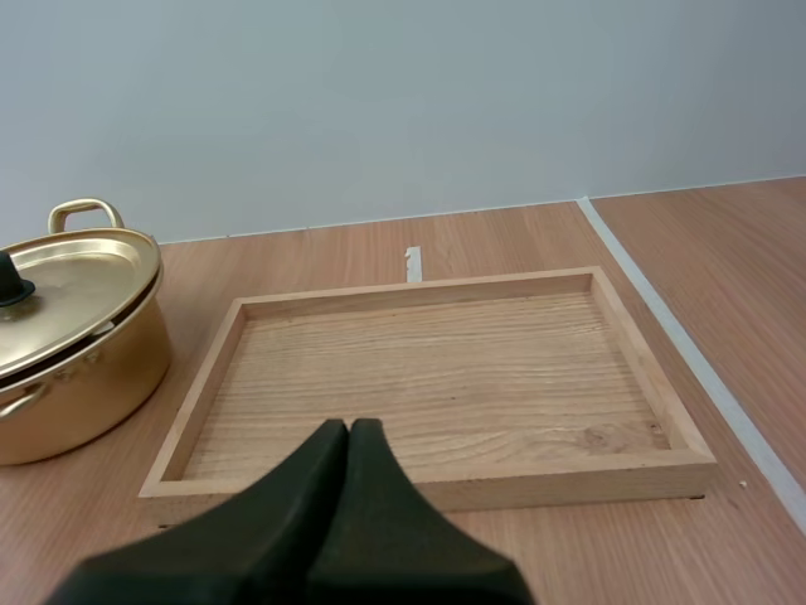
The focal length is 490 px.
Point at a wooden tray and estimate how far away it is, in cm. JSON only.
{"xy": [427, 480], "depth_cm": 21.6}
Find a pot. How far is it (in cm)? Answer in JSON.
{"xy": [69, 347], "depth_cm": 24.7}
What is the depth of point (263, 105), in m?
0.409
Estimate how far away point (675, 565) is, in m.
0.196
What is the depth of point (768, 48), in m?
0.383
